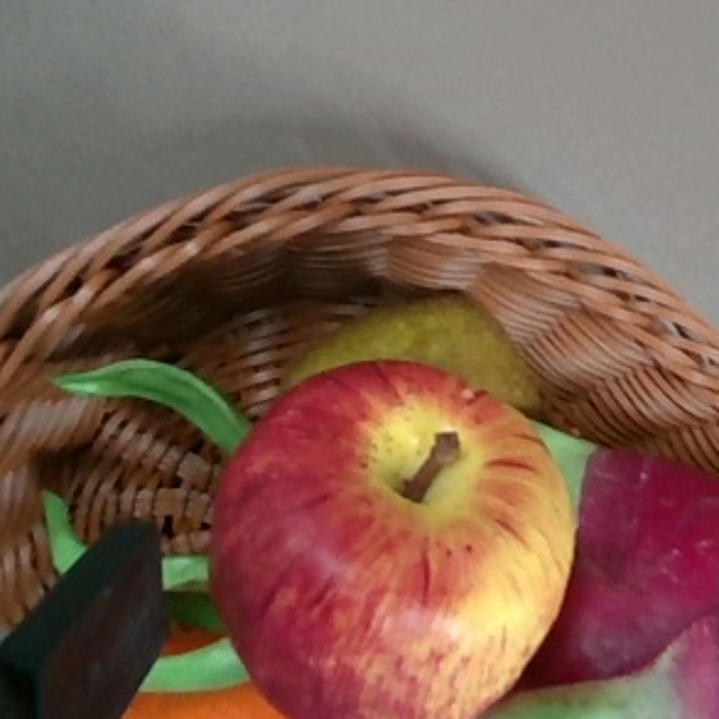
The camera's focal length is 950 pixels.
Before I do anything, I need to know how wide the apple near x=393, y=531 is. Report lengths in cm. Just the number. 6.7
How far is the apple near x=393, y=531 from me, looking through this camera, in cm? Just the number. 16.7
